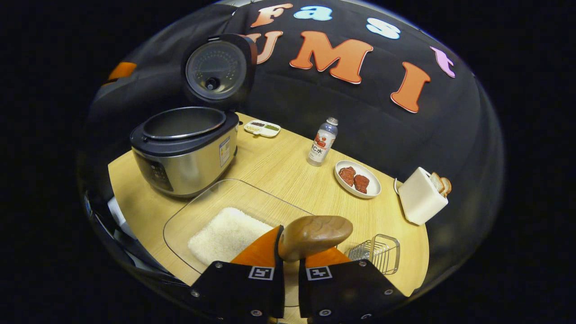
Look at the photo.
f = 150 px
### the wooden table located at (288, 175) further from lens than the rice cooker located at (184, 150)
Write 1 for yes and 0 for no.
1

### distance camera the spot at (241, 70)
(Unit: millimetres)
221 mm

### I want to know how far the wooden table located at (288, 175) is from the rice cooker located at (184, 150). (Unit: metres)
0.307 m

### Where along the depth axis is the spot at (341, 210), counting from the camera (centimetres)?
36.0 cm

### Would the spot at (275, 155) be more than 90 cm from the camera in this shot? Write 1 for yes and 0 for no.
0

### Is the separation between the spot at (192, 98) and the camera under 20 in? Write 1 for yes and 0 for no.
1

